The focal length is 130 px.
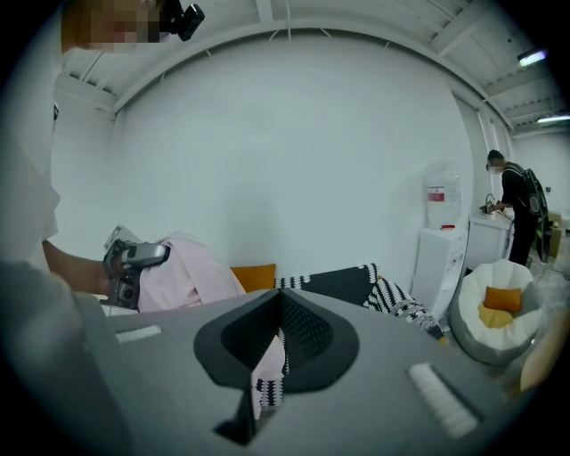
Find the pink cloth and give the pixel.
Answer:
(191, 272)

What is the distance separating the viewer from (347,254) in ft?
2.901

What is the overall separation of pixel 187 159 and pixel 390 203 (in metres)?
1.565

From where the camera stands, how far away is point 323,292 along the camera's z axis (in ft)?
2.805

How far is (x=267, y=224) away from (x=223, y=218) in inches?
12.87

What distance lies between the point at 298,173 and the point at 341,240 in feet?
1.754

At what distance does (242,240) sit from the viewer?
3.046 feet

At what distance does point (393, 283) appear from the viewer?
2.377 feet

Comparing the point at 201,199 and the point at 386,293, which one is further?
the point at 201,199

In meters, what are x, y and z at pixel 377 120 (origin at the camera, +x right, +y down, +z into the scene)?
(0.711, -0.781, 0.710)

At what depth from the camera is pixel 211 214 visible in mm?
917

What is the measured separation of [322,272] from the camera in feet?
2.976

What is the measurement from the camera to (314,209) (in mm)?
861

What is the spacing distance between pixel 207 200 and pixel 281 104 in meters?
0.878

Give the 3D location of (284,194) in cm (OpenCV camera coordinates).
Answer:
(2.5, -20.8, 86.2)

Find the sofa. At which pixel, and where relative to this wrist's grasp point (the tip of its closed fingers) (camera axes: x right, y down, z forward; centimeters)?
[343,284], offset (44.7, 35.6, 74.6)

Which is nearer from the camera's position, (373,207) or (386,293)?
(386,293)

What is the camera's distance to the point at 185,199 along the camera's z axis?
91.4 centimetres
